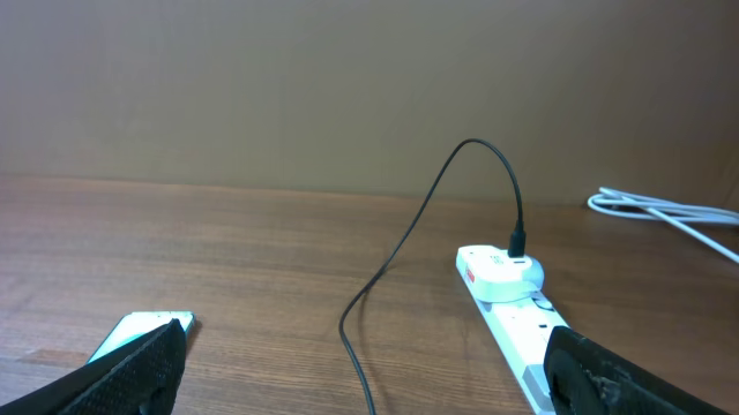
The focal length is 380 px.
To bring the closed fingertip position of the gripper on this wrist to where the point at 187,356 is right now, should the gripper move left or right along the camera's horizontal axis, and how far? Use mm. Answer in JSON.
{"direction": "left", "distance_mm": 153}

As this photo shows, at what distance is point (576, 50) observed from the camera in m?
0.522

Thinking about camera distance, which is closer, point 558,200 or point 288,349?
point 288,349

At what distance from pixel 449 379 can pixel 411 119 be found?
395mm

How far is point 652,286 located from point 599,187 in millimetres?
224

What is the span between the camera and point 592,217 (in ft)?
1.906

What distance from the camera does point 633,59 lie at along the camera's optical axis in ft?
1.708

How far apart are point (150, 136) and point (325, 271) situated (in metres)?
0.425

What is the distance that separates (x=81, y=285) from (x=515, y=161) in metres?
0.606

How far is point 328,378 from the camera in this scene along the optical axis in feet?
0.998

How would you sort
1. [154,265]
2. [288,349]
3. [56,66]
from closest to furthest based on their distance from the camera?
[288,349] < [154,265] < [56,66]

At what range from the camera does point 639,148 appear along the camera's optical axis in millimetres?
573

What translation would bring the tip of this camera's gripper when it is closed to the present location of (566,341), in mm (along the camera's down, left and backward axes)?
(-3, -47, 9)

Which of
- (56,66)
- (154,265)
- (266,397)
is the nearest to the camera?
(266,397)

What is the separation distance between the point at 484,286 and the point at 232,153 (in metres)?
0.475

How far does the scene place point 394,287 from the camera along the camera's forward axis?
415 millimetres

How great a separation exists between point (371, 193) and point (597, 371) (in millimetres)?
577

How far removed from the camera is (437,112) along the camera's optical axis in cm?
57.7

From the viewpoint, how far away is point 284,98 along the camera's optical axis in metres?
0.589

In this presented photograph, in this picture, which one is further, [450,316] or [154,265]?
[154,265]

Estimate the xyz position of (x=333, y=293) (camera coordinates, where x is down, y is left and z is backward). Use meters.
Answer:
(0.094, 0.035, -0.402)

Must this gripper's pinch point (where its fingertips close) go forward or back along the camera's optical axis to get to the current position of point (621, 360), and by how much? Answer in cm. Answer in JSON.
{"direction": "back", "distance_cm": 2.2}

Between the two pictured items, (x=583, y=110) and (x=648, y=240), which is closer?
(x=648, y=240)

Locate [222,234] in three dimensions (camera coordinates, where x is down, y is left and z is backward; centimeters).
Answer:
(3.9, 19.6, -50.9)

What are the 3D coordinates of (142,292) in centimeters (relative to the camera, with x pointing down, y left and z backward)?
(9.2, 23.9, -39.7)

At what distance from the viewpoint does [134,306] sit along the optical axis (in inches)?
14.83

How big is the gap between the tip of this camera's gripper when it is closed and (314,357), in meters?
0.252
